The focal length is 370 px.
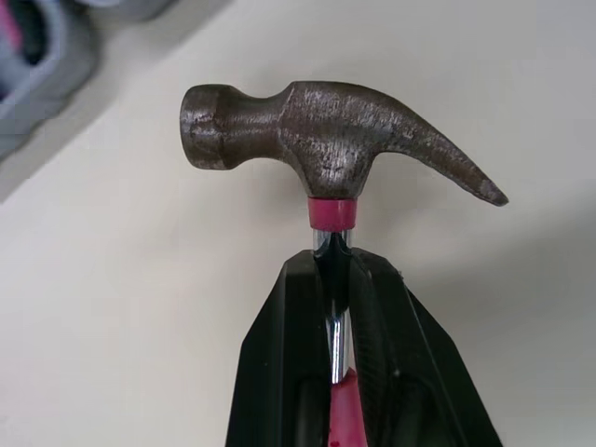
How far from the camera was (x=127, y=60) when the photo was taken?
0.452 feet

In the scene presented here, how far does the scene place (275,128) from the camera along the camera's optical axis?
86 millimetres

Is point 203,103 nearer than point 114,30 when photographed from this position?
Yes

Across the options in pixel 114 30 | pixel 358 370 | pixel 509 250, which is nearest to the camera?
pixel 358 370

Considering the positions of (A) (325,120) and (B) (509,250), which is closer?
(A) (325,120)

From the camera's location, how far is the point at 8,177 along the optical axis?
15.9 centimetres

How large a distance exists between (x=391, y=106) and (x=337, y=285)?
4.5 cm

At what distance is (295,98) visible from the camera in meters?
0.084

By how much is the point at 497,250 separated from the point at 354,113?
70 millimetres

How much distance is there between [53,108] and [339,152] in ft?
0.429

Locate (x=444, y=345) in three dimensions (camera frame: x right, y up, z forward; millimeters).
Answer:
(26, -22, 67)

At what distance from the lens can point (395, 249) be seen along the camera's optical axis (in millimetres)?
118

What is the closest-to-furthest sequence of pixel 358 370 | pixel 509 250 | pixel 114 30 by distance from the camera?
1. pixel 358 370
2. pixel 509 250
3. pixel 114 30

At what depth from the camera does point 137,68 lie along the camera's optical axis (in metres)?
0.137

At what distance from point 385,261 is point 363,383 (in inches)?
1.06

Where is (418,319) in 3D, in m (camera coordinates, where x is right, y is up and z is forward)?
(0.022, -0.017, 0.068)

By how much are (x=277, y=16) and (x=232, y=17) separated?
1.6 cm

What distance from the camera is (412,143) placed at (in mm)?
82

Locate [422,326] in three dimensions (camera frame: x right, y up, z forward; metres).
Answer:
(0.023, -0.019, 0.070)

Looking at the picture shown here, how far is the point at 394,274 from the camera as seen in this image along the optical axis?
79 millimetres

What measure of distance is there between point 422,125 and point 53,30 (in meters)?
0.125

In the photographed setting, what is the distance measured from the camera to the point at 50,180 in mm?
155
